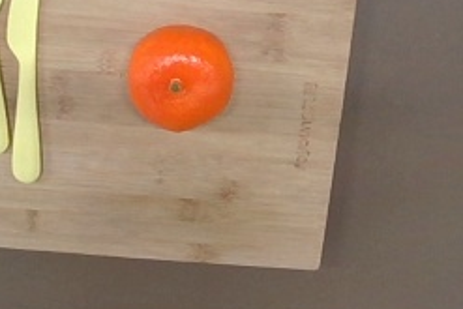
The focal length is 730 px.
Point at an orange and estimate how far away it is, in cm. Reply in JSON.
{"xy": [180, 68], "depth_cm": 48.4}
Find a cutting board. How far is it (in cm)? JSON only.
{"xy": [231, 190], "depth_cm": 57.0}
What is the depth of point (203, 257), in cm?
58.5
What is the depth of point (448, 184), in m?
0.586
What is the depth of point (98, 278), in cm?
59.8
